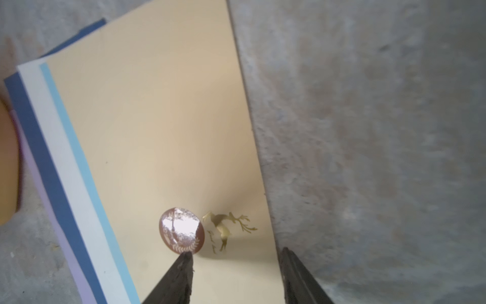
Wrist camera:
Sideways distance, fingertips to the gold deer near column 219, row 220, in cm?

left 1.0cm

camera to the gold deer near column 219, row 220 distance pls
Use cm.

10.3cm

